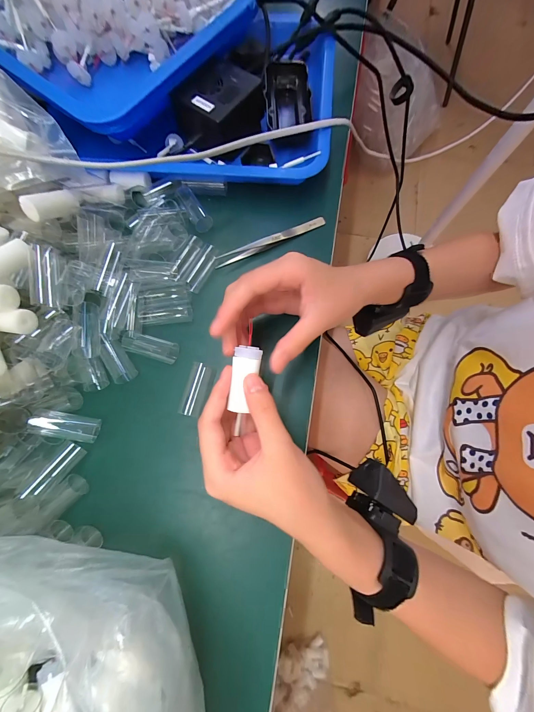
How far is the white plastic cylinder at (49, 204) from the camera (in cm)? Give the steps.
Edge pixels: (21, 210), (80, 200)
Actual span across the view ≈ 5.3 cm
Apparent span = √((80 − 21)² + (210 − 200)²) = 60 px
Focal length ≈ 270 px
Depth = focal length × actual span ÷ apparent span = 270 × 5.3 ÷ 60 = 23.9 cm
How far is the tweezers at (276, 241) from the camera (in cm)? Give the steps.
Edge pixels: (215, 264), (324, 219)
Actual span across the view ≈ 12.7 cm
Apparent span = √((324 − 215)² + (264 − 219)²) = 118 px
Depth = focal length × actual span ÷ apparent span = 270 × 12.7 ÷ 118 = 29.1 cm
